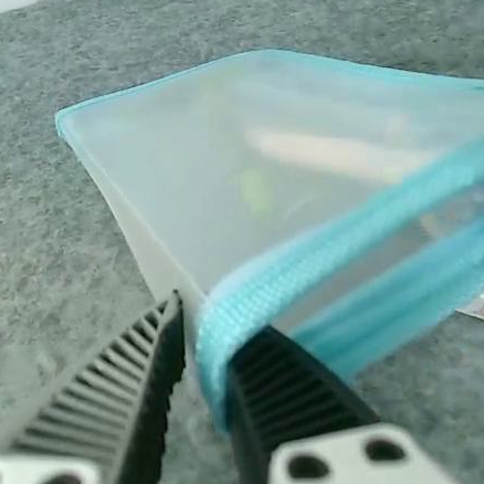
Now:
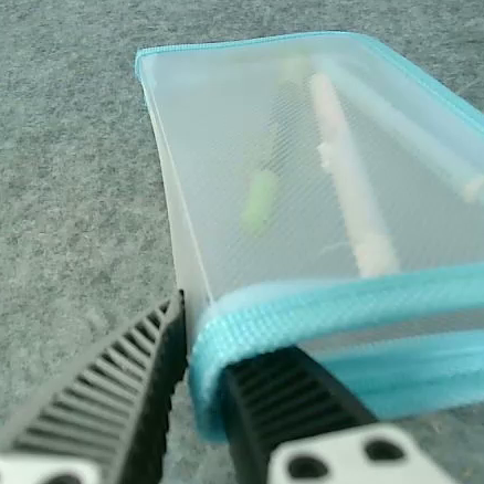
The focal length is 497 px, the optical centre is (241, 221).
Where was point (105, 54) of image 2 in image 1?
[48, 96]
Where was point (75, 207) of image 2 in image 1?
[22, 250]
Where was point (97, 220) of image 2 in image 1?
[45, 262]
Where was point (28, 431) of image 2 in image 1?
on the gripper
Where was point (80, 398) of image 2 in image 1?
on the gripper
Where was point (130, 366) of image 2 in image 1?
on the gripper
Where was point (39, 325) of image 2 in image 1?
out of view
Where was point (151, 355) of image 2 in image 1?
on the gripper
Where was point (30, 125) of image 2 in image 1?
out of view
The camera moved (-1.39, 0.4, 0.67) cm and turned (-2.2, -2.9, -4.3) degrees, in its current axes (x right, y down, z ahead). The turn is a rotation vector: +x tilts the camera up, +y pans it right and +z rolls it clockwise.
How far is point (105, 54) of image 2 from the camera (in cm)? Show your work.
In image 1: (48, 96)
Lens distortion: small
Corrected for the turn = (48, 96) rotated by (2.2, 2.9, 4.3) degrees = (85, 65)
Parallax in x = 85 - 105 = -20 px
Pixels from centre = 85 - 241 = -156 px
Depth = (focal length * move right - pixels from centre * move ahead) / parallax = (497 * (-1.39) - (-156) * 0.67) / (-20) = (-690.83 - (-104.52)) / (-20) = -586.31 / (-20) = 29.3 cm
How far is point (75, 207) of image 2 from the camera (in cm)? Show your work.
In image 1: (22, 250)
Lens distortion: small
Corrected for the turn = (22, 250) rotated by (2.2, 2.9, 4.3) degrees = (51, 215)
Parallax in x = 51 - 75 = -24 px
Pixels from centre = 51 - 241 = -190 px
Depth = (focal length * move right - pixels from centre * move ahead) / parallax = (497 * (-1.39) - (-190) * 0.67) / (-24) = (-690.83 - (-127.3)) / (-24) = -563.53 / (-24) = 23.5 cm
